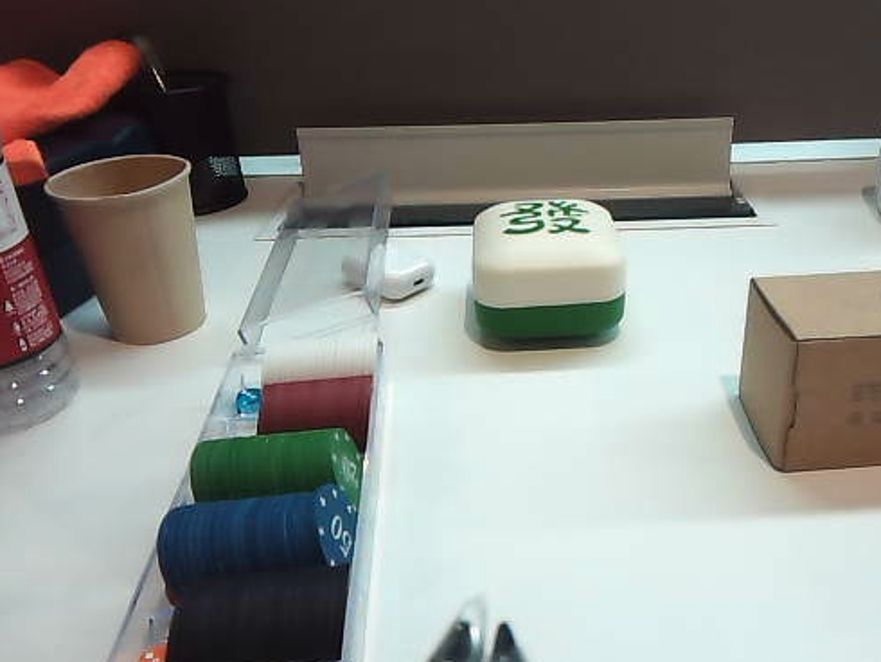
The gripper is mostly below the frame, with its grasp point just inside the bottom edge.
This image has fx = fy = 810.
Operator: What forward distance along the gripper's axis separates the fingertips from the box seen at (853, 380)?
(A) 4.9 inches
(B) 9.1 inches
Robot: B
Operator: On which side, left or right, of the fingers is the box seen at (853, 380)?
(A) right
(B) left
Robot: A
